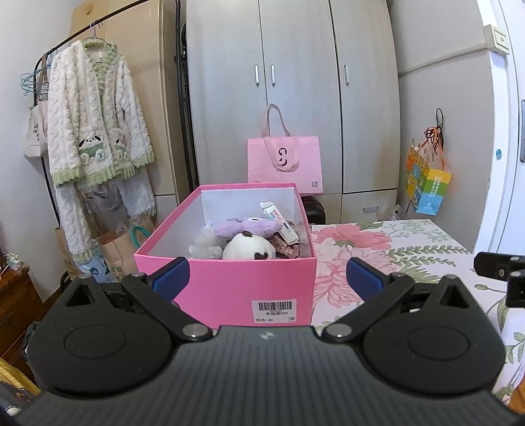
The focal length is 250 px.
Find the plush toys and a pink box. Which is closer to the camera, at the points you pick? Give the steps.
Plush toys: at (248, 249), depth: about 34.8 cm
Pink box: at (230, 288), depth: about 25.2 cm
Comparison: 25.2 < 34.8
Answer: pink box
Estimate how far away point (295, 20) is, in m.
0.92
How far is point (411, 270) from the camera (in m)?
0.36
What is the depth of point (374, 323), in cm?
6.2
